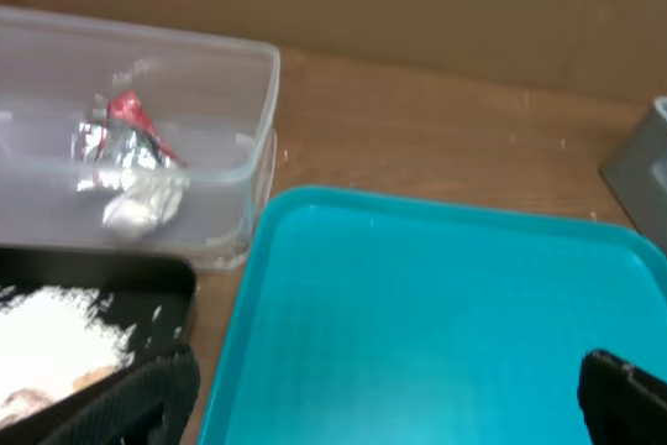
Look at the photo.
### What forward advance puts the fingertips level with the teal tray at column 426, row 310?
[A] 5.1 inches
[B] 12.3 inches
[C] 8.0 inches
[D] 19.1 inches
C

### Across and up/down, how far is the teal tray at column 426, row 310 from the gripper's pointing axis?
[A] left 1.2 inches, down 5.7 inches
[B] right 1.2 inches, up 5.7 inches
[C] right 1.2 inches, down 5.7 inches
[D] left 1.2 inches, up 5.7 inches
C

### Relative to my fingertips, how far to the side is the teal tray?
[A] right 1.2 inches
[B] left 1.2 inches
A

